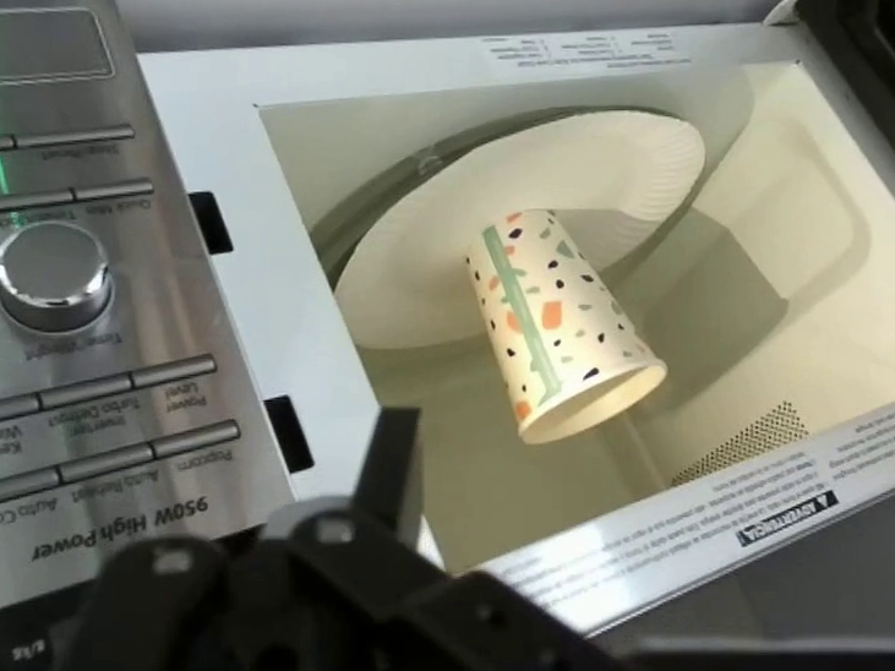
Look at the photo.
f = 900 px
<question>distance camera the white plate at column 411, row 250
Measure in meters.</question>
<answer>0.484</answer>
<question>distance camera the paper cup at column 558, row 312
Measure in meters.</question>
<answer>0.473</answer>
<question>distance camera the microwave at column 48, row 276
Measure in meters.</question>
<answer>0.240</answer>
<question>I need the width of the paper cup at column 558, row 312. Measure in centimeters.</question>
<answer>7.0</answer>
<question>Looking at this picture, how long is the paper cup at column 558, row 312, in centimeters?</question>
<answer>12.5</answer>
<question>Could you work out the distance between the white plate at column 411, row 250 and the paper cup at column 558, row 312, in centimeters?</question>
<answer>8.6</answer>
